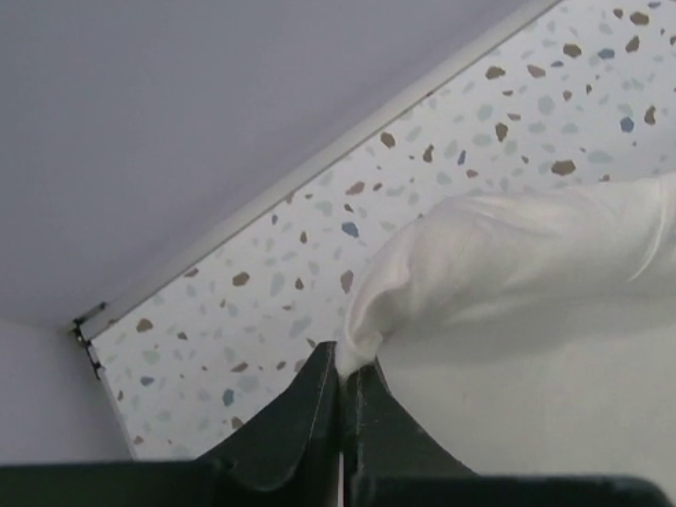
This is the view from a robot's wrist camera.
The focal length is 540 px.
What is the distance between point 629,6 and point 142,256, measured point to point? Give it in inches. Leave out the unit.
22.1
Give me the range from the camera to point 629,6. Give it in inches. Leave out the unit.
20.4
Distance from camera: which is greater, point 407,426 or point 345,121?
point 345,121
How far from the camera would you say point 492,186 is? Give it in inches. Leave out the unit.
19.8
